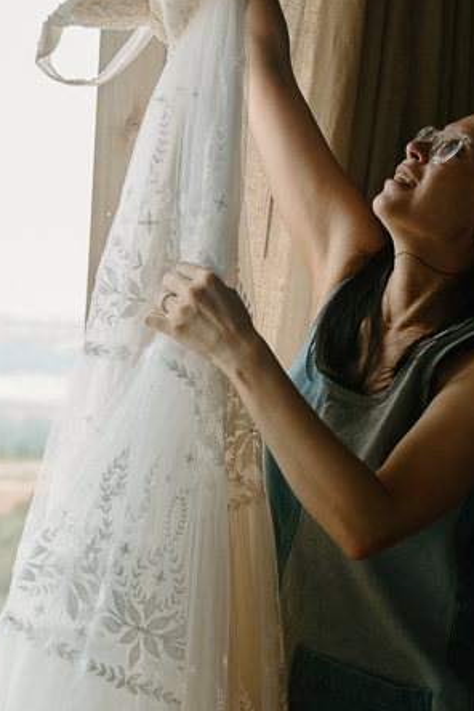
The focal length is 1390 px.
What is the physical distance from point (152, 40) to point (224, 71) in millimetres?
422

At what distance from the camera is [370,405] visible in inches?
66.9

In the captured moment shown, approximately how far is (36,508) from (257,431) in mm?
249

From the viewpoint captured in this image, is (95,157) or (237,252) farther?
(95,157)

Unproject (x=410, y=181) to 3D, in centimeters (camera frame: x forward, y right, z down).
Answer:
(174, 22, -22)

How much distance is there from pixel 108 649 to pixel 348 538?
0.92ft

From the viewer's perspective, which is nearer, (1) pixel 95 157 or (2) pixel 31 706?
(2) pixel 31 706

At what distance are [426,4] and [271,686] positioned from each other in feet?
3.58

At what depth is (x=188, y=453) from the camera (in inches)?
56.6

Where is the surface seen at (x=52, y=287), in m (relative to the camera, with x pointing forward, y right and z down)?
(1.87, -0.25, -0.09)

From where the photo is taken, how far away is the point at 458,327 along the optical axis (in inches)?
65.7

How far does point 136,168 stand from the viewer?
1.54 meters

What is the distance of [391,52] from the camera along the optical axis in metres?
2.02

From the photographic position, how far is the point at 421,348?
1.69 m

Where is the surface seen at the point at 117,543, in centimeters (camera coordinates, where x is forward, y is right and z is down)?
(140, -12, 19)

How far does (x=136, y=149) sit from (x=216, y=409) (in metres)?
0.31

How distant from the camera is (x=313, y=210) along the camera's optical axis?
180 centimetres

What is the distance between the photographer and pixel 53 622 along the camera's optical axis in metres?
1.39

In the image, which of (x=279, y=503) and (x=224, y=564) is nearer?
(x=224, y=564)

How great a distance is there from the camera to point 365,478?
4.81ft

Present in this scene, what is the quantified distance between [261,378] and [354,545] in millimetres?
206
